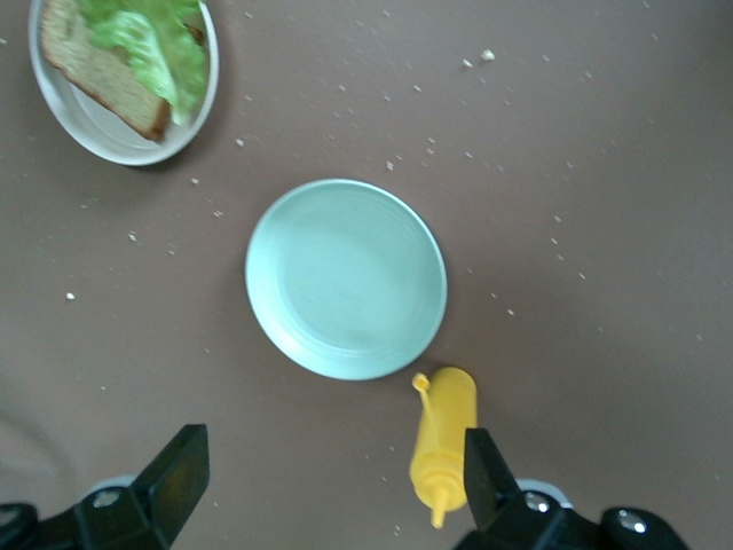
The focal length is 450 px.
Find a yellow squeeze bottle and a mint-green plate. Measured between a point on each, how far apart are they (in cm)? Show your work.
Yellow squeeze bottle: at (449, 394), depth ≈ 39.7 cm
Mint-green plate: at (345, 268), depth ≈ 44.2 cm
Offset in the image plane ≈ 14.9 cm
Depth offset = 44.2 - 39.7 = 4.5 cm
Distance = √(offset in the image plane² + depth offset²) = √(14.9² + 4.5²) = 15.6 cm
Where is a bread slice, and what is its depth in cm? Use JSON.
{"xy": [100, 73], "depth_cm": 42.6}
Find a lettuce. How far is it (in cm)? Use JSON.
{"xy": [166, 60], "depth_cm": 40.0}
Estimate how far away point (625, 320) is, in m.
0.40
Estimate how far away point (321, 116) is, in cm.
41.3
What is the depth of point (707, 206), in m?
0.36
